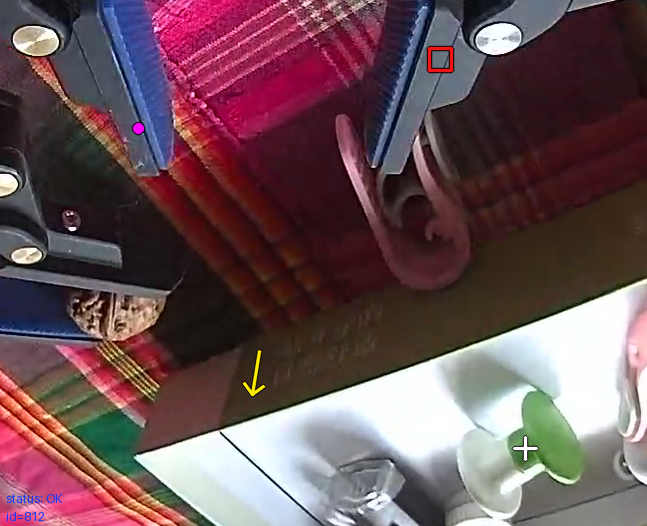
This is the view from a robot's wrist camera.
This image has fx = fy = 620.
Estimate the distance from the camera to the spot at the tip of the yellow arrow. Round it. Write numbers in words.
Seventeen centimetres.
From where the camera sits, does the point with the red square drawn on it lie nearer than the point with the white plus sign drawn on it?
Yes.
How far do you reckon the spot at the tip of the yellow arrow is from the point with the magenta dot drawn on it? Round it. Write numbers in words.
Nine centimetres.
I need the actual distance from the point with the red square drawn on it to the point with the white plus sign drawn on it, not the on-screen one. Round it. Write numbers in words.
Fourteen centimetres.
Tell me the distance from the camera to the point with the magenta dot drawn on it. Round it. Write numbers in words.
Ten centimetres.
